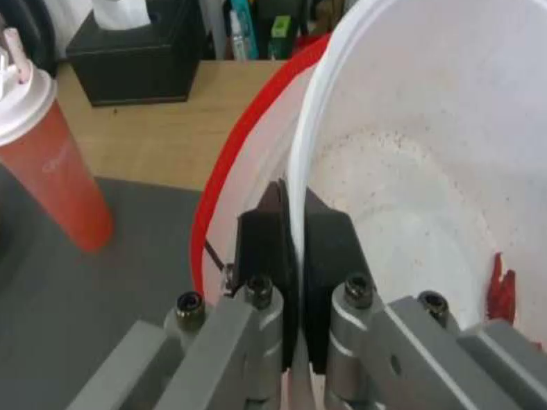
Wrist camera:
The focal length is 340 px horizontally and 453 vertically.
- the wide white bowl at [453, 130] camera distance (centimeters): 19
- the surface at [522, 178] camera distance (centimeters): 19
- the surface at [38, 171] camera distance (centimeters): 36
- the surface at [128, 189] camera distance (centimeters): 52
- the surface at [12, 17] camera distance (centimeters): 62
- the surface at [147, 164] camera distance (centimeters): 54
